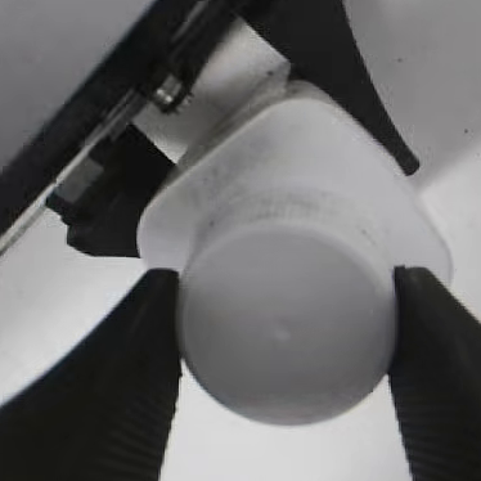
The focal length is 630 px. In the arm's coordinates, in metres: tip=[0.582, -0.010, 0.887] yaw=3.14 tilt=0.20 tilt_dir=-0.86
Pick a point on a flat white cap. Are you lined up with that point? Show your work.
Flat white cap: pixel (284, 337)
Where the gripper would land: (287, 316)
Gap right in the picture ≈ 0.002 m
Gap up in the picture ≈ 0.005 m (measured parallel to the ground, though from here the point appears below the landing spot)
Picture right, in the arm's axes = (cos(yaw), sin(yaw)) = (cos(3.14), sin(3.14)) = (-1.000, 0.002)
Picture up, in the arm's axes = (-sin(yaw), cos(yaw)) = (-0.002, -1.000)
Move = gap right · picture right + gap up · picture up = 0.002 · (-1.000, 0.002) + 0.005 · (-0.002, -1.000) = (-0.002, -0.005) m
New position = tip + move = (0.582, -0.010) + (-0.002, -0.005) = (0.580, -0.015) m
Distance to move = √((-0.002)² + (-0.005)²) = 0.005 m
Lined up (within 0.02 m)? 0.005 < 0.02, so yes
